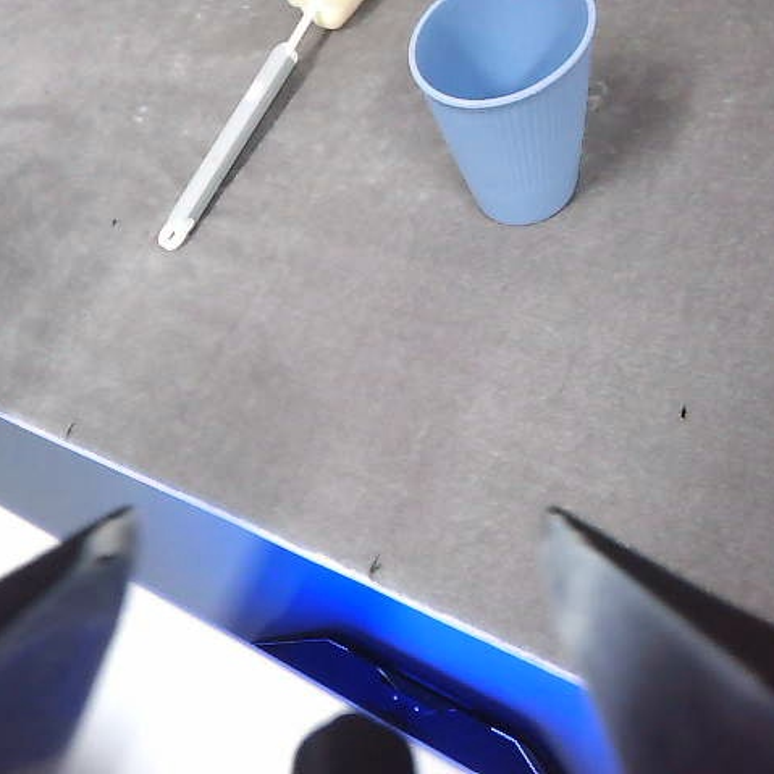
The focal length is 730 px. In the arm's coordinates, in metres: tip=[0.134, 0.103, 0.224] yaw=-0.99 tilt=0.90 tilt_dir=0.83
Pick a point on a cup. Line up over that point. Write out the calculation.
Cup: pixel (500, 67)
Going straight down, the gripper lands at: (556, 744)
Offset right in the image ≈ 0.040 m (measured in the arm's xy plane; from this camera angle, the point appears left of the landing spot)
Offset up in the image ≈ 0.287 m
Image right, in the arm's axes = (cos(yaw), sin(yaw)) = (cos(-0.99), sin(-0.99)) = (0.549, -0.836)
Image up, in the arm's axes = (-sin(yaw), cos(yaw)) = (0.836, 0.549)
Move = offset right × image right + offset up × image up = 0.040 × (0.549, -0.836) + 0.287 × (0.836, 0.549) = (0.262, 0.124) m
New position = tip + move = (0.134, 0.103) + (0.262, 0.124) = (0.396, 0.227) m
Distance to move = √(0.262² + 0.124²) = 0.290 m
Lined up before the move (within 0.02 m)? 0.290 ≥ 0.02, so no
